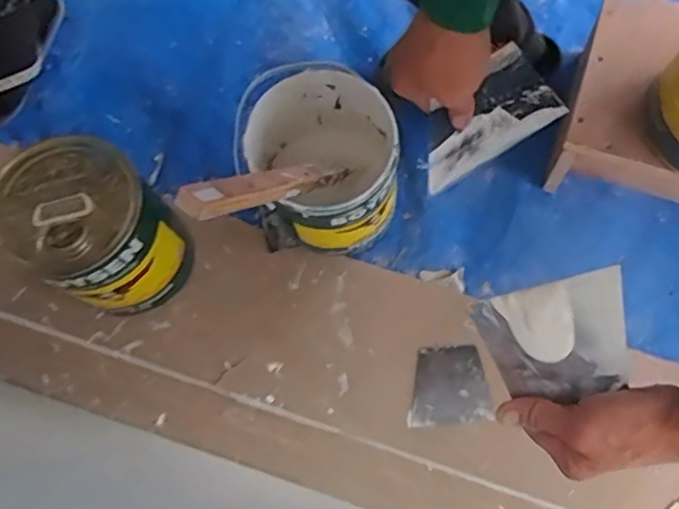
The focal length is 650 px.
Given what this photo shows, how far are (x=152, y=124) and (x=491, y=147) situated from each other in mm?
585

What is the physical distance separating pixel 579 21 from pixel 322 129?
417mm

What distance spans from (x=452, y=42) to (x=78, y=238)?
0.466 metres

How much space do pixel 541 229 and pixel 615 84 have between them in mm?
222

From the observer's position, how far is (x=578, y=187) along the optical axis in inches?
34.69

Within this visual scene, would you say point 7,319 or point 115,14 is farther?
point 115,14

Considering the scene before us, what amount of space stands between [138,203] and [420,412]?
16.66 inches

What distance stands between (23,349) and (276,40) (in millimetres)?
552

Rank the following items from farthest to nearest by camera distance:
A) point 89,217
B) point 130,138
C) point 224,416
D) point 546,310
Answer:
point 130,138 → point 224,416 → point 89,217 → point 546,310

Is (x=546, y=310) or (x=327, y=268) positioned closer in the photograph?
(x=546, y=310)

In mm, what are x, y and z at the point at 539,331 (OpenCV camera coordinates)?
(142, 55, 453)

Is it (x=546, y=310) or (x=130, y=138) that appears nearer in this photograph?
(x=546, y=310)

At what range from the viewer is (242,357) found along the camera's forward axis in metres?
0.879

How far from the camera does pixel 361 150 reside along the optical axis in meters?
0.910

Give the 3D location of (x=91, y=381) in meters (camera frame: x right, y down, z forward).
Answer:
(-0.323, 0.166, 0.905)

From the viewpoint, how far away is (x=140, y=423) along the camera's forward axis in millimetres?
888

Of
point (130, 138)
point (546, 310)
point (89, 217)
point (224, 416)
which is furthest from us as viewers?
point (130, 138)

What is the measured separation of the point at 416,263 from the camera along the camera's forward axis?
2.928 feet

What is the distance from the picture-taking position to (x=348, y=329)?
2.869 feet

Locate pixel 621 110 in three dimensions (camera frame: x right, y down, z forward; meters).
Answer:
(0.335, -0.171, 0.742)

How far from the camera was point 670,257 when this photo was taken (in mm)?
855

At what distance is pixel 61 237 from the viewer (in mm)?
725

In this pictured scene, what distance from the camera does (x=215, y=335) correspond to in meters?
0.893
